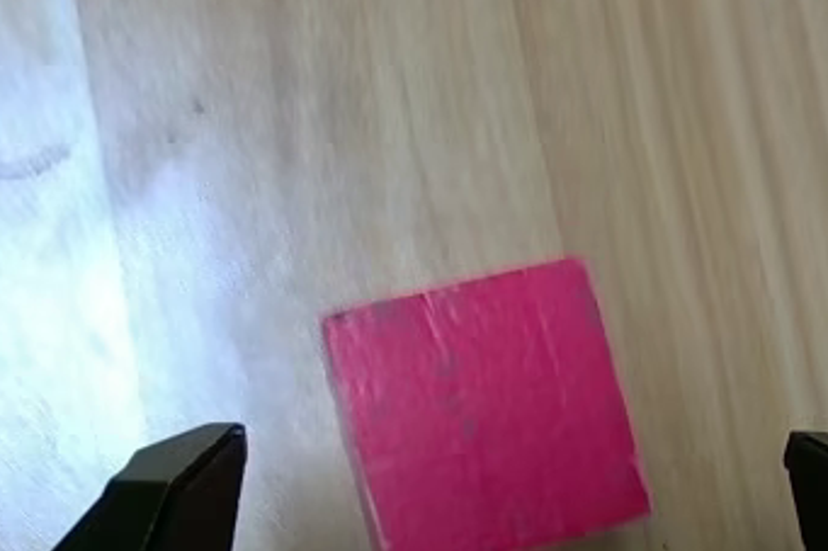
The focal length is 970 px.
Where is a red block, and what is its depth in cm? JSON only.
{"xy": [484, 413], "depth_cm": 13.8}
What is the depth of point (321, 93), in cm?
17.9
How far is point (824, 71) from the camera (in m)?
0.191
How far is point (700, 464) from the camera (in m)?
0.179
